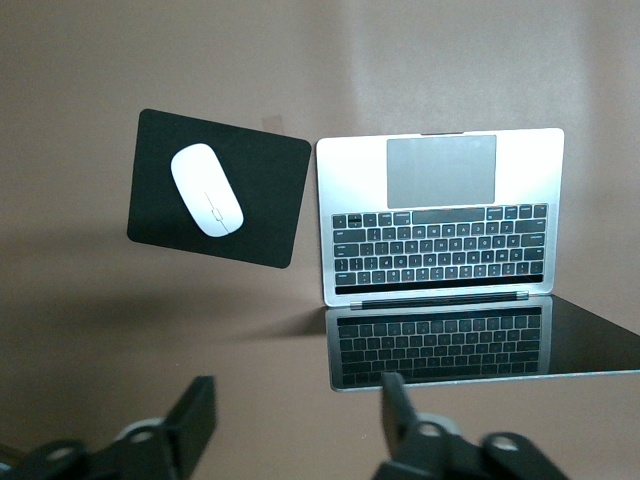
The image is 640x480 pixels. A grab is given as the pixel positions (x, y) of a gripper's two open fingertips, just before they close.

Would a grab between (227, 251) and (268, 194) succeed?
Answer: No

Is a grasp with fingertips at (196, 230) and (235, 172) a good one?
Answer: Yes

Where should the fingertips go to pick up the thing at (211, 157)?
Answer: [[180, 204], [238, 178]]

